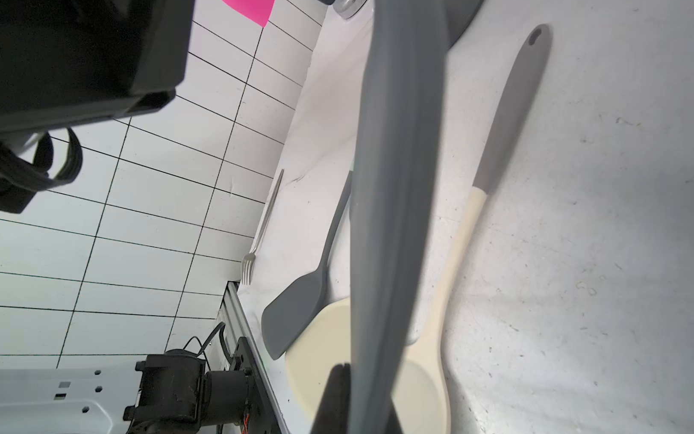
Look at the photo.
Query: Camera-to-point at <566, 311> range?
Options: 148 mm | 88 mm | 53 mm
Result: 148 mm
Query: Depth to the point at <594, 38>, please.
Options: 341 mm | 486 mm | 168 mm | 240 mm
Result: 168 mm
Query: Please compare the fork at <249, 262> and the point at <655, 282> and say which is nearer to the camera.
Options: the point at <655, 282> | the fork at <249, 262>
Result: the point at <655, 282>
Query: Quick one: how much further out is the point at <192, 149> than the point at <153, 401>?
Options: 272 mm | 142 mm
Result: 272 mm
Query: Determine whether the point at <561, 86> is located at a distance greater than 90 mm from the camera.
Options: No | Yes
Result: Yes
